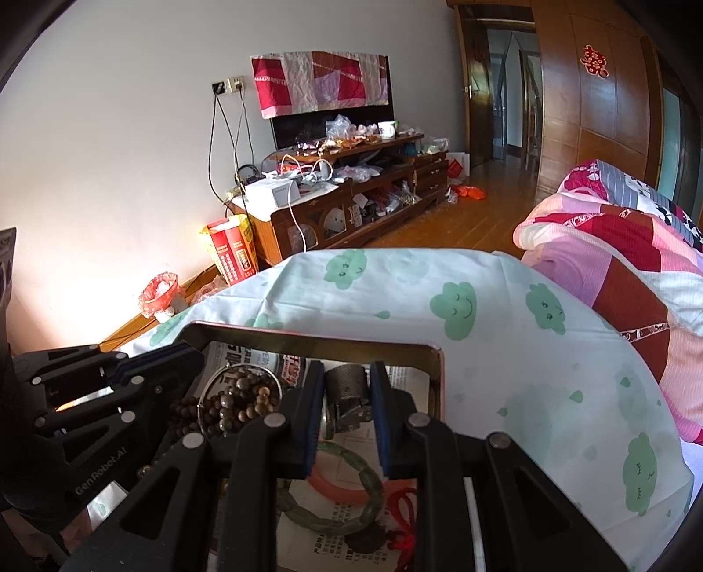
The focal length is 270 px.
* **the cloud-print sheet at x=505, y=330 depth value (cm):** 20.0
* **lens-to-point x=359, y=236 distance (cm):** 141.0
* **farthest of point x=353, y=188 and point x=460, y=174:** point x=460, y=174
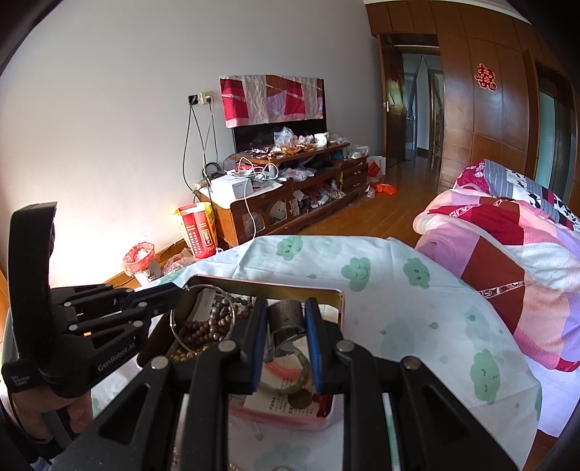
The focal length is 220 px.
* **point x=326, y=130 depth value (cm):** 176.0
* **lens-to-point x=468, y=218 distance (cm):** 55.8
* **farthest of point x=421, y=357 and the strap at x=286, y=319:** point x=421, y=357
